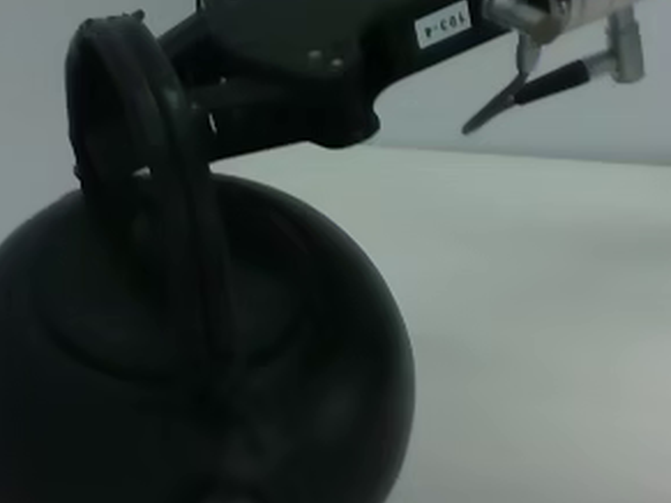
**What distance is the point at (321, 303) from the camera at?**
Approximately 36.4cm

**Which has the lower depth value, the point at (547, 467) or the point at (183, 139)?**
The point at (183, 139)

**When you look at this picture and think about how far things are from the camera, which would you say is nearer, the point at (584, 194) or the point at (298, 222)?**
The point at (298, 222)

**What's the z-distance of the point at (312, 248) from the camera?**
Approximately 37.4cm

